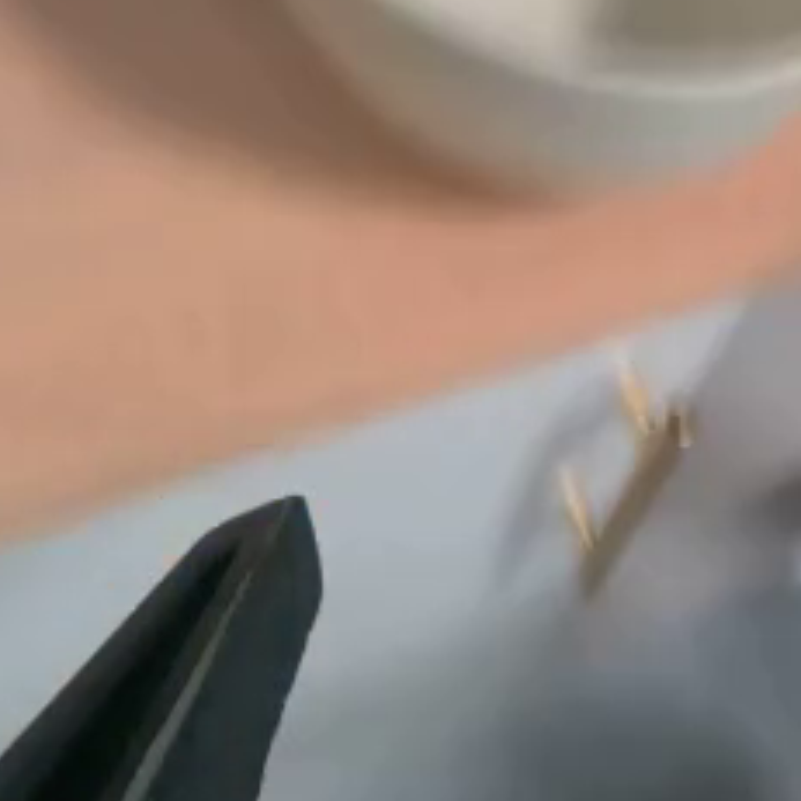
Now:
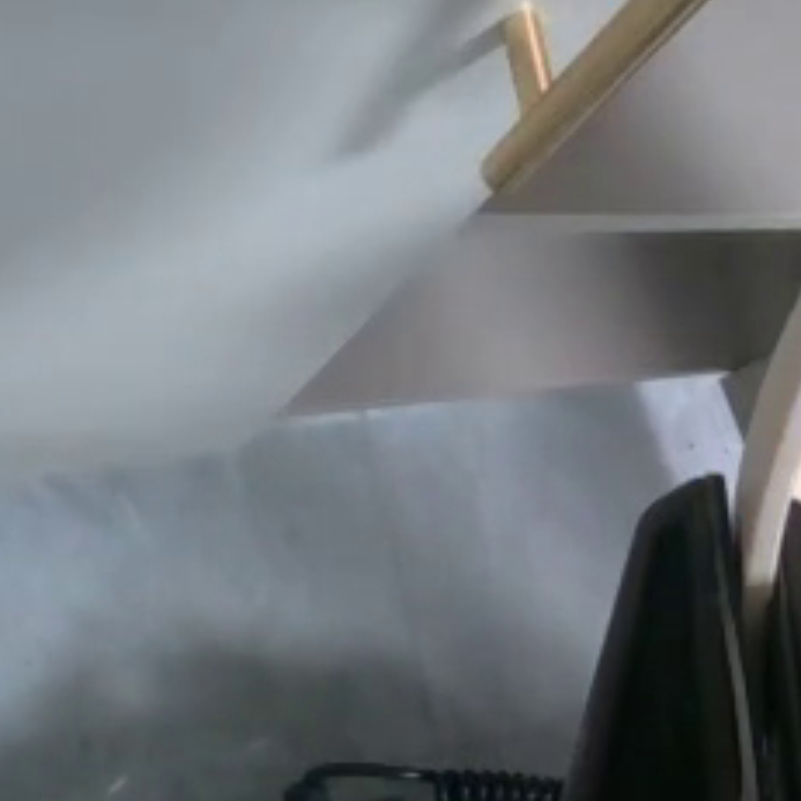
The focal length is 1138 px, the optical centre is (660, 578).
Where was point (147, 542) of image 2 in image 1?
[437, 797]
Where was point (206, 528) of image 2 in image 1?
[476, 774]
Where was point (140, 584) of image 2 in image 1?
out of view
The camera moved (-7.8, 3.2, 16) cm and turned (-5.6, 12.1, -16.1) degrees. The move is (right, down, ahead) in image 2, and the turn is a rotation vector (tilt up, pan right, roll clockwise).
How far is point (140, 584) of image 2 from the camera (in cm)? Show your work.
Same point in image 1: out of view, so can't triangulate
Depth ≈ 74.0 cm
